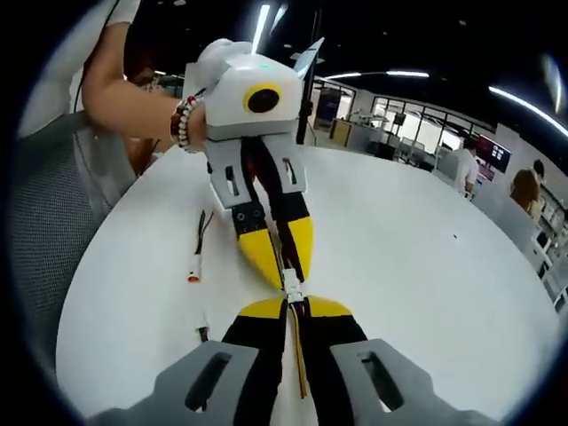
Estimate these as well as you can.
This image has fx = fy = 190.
Tell me whether the spot at pixel (406, 82) is closer to the camera than the spot at pixel (438, 272). Format: JSON -> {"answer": false}
Which is the closer of the two, the spot at pixel (440, 242) or the spot at pixel (407, 169)? Format: JSON -> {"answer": "spot at pixel (440, 242)"}
Which lies at the greater depth: the spot at pixel (331, 75) or the spot at pixel (187, 188)? Format: JSON -> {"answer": "spot at pixel (331, 75)"}
If I'm looking through this camera, how far away is the spot at pixel (321, 240)? Use cm. Format: JSON -> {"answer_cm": 20.9}
